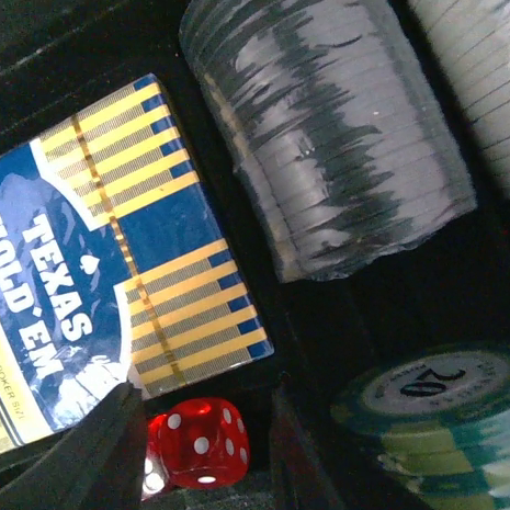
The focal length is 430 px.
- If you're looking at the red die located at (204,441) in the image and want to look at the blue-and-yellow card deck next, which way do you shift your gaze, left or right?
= left
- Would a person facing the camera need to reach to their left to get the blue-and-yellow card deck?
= no
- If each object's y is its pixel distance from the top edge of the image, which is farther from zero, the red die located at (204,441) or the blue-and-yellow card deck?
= the red die
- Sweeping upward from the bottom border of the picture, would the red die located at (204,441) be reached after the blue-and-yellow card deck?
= no
